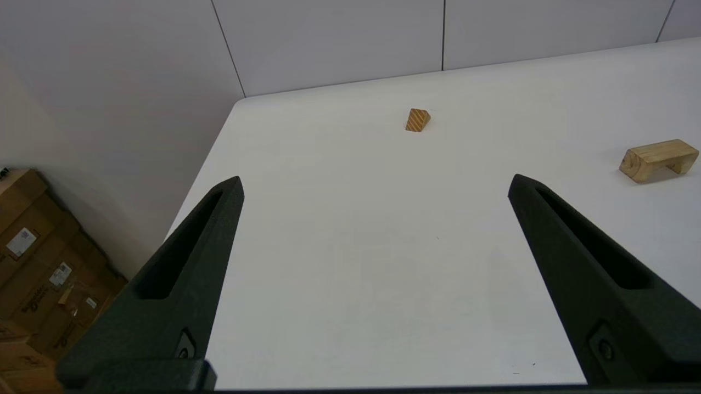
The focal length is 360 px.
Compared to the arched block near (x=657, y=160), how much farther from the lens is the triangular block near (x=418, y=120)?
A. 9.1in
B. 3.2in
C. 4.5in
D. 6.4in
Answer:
D
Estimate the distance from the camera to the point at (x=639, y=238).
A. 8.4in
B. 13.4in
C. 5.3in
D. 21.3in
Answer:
B
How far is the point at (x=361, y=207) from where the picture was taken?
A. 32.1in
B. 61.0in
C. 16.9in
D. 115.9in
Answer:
C
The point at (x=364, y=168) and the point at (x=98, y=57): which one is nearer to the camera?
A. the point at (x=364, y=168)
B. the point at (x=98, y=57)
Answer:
A
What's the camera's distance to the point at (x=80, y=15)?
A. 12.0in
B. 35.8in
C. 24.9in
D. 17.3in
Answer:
C
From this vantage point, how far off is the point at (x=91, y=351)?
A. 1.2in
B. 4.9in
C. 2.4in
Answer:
C
